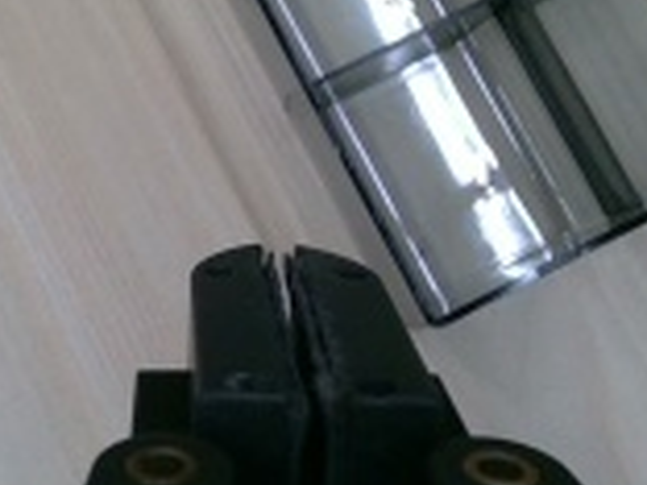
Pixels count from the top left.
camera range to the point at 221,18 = 239 mm
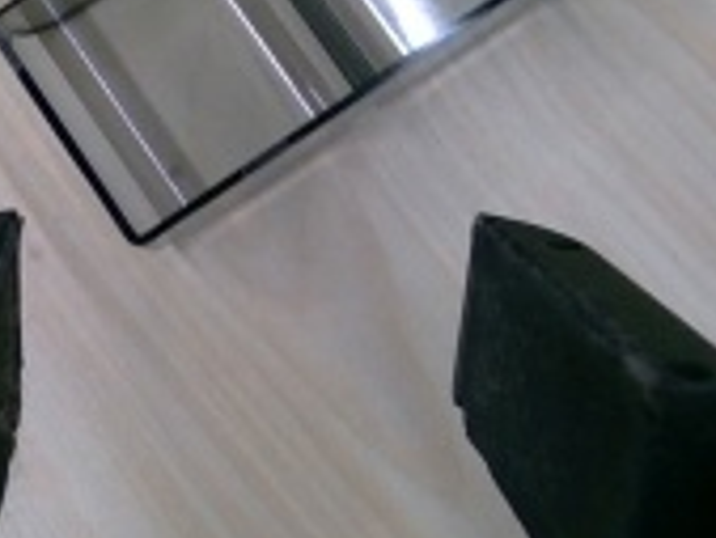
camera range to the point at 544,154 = 231 mm
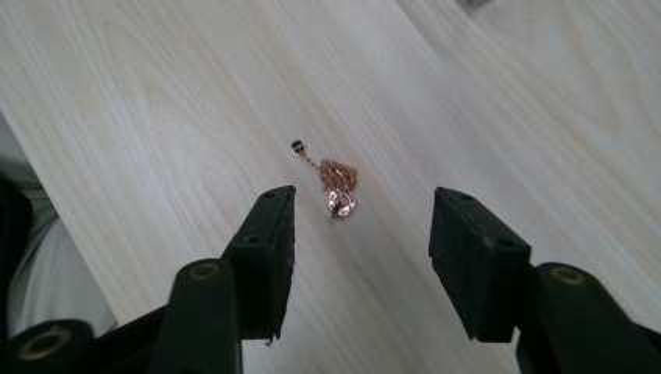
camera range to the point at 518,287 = 69 mm
